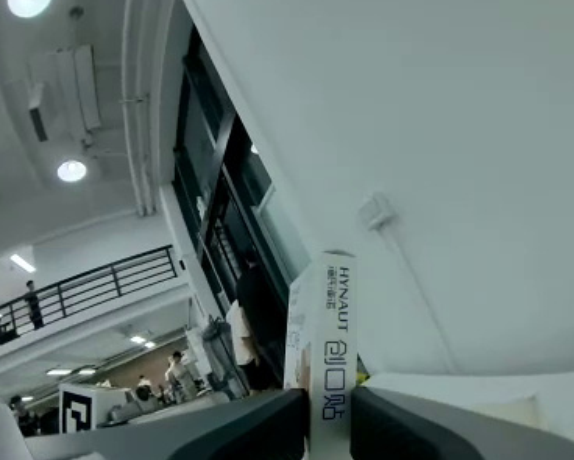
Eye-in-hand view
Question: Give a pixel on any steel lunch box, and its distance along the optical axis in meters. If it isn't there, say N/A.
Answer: N/A

